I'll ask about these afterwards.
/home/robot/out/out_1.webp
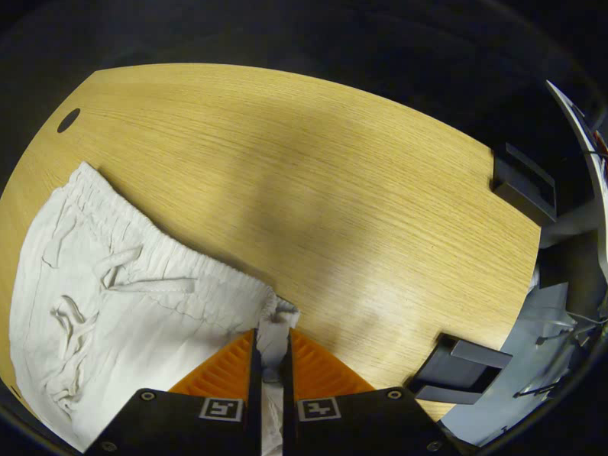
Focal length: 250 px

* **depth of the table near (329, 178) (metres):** 0.16
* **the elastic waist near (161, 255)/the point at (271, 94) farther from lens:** point at (271, 94)
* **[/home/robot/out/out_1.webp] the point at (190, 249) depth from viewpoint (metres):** 0.15
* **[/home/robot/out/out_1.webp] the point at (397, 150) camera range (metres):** 0.17
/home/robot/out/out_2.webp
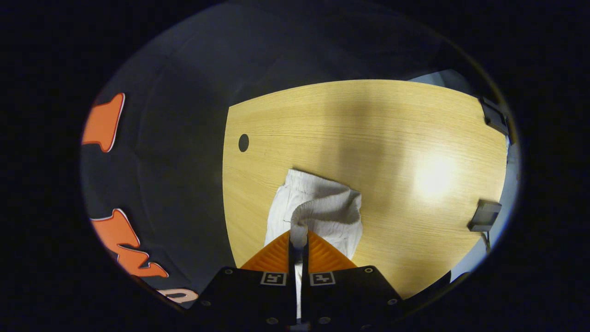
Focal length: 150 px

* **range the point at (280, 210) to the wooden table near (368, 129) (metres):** 0.23
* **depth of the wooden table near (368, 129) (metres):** 0.20
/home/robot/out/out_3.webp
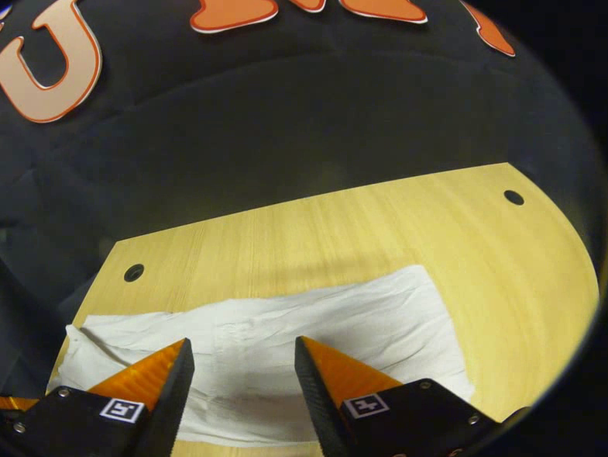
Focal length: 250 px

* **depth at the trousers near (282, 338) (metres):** 0.28
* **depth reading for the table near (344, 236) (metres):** 0.45
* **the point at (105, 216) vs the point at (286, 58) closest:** point at (286, 58)
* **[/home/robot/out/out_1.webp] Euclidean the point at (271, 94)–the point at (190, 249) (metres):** 0.17
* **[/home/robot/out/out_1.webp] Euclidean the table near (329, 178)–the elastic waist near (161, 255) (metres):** 0.13
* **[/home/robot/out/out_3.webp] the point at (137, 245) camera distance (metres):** 0.54
